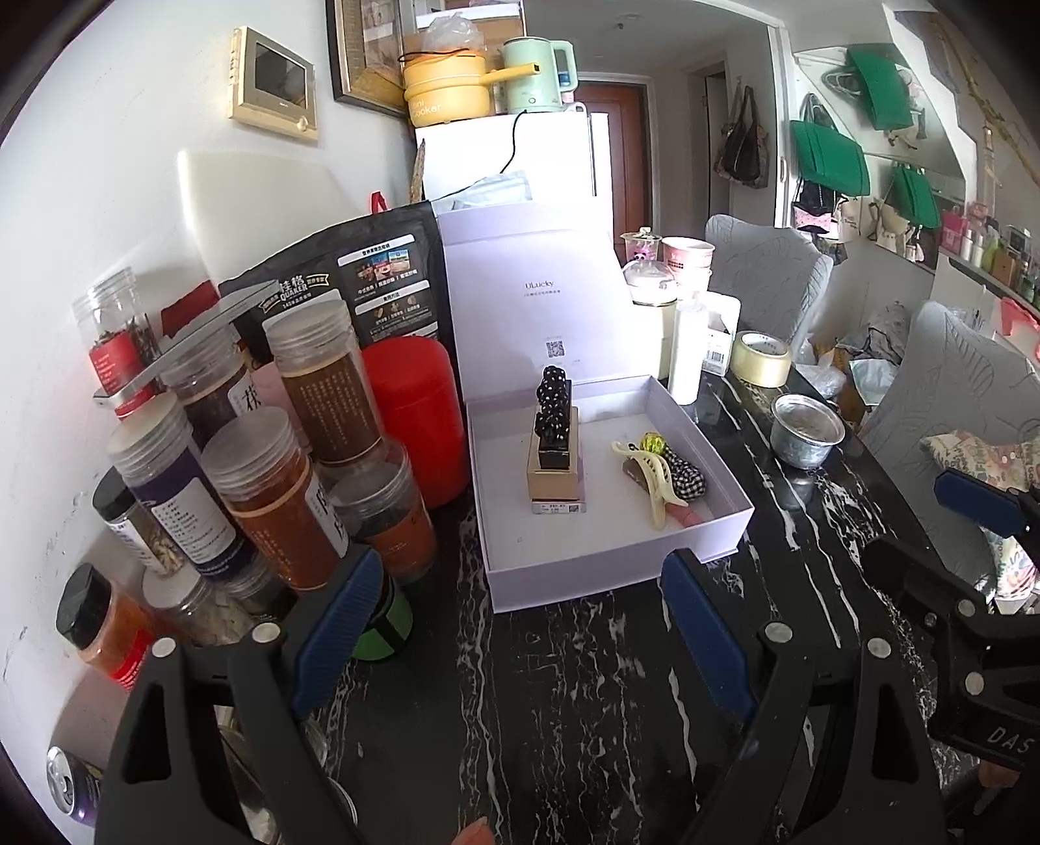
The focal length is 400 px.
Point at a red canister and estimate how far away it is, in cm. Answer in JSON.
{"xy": [409, 371], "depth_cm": 32.0}
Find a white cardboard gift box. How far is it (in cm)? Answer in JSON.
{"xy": [536, 283], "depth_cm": 46.8}
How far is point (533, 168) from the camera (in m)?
0.863
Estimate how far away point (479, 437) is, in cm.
46.6
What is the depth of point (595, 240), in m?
0.485
